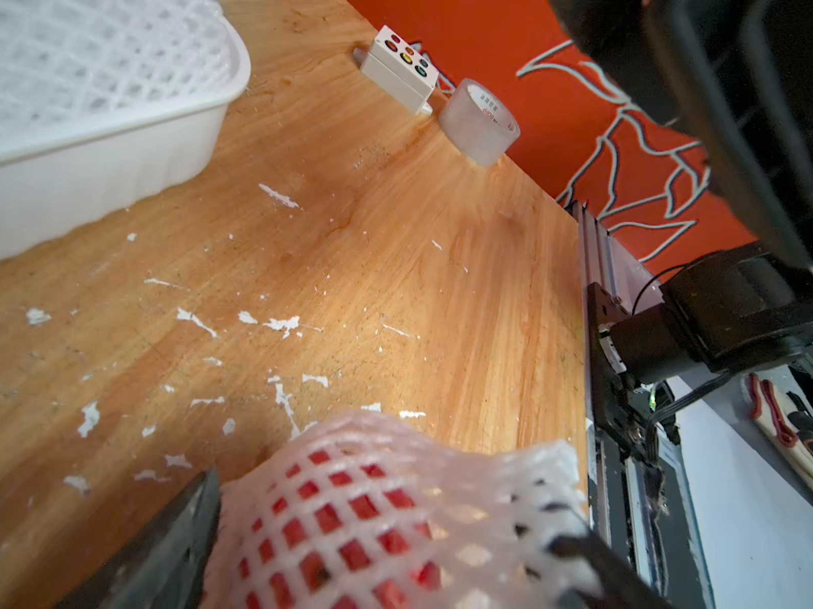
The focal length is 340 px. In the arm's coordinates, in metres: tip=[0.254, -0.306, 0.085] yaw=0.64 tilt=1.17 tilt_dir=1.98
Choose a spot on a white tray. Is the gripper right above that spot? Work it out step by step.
White tray: pixel (5, 178)
Spot straight below the gripper: (289, 515)
Error right in the picture ≈ -0.119 m
Error up in the picture ≈ 0.074 m
Picture right, in the arm's axes = (cos(yaw), sin(yaw)) = (cos(0.64), sin(0.64)) = (0.802, 0.597)
Picture up, in the arm's axes = (-sin(yaw), cos(yaw)) = (-0.597, 0.802)
Move = error right * picture right + error up * picture up = -0.119 * (0.802, 0.597) + 0.074 * (-0.597, 0.802) = (-0.140, -0.012) m
Goal = tip + move = (0.254, -0.306) + (-0.140, -0.012) = (0.114, -0.318) m
Length of the move = sqrt((-0.140)^2 + (-0.012)^2) = 0.141 m
Lined up (within 0.02 m)? 0.141 >= 0.02, so no
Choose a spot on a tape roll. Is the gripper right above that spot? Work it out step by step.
Tape roll: pixel (480, 125)
Spot straight below the gripper: (289, 515)
Error right in the picture ≈ 0.163 m
Error up in the picture ≈ 0.375 m
Picture right, in the arm's axes = (cos(yaw), sin(yaw)) = (cos(0.64), sin(0.64)) = (0.802, 0.597)
Picture up, in the arm's axes = (-sin(yaw), cos(yaw)) = (-0.597, 0.802)
Move = error right * picture right + error up * picture up = 0.163 * (0.802, 0.597) + 0.375 * (-0.597, 0.802) = (-0.093, 0.398) m
Goal = tip + move = (0.254, -0.306) + (-0.093, 0.398) = (0.161, 0.092) m
Length of the move = sqrt((-0.093)^2 + 0.398^2) = 0.409 m
Lined up (within 0.02 m)? 0.409 >= 0.02, so no
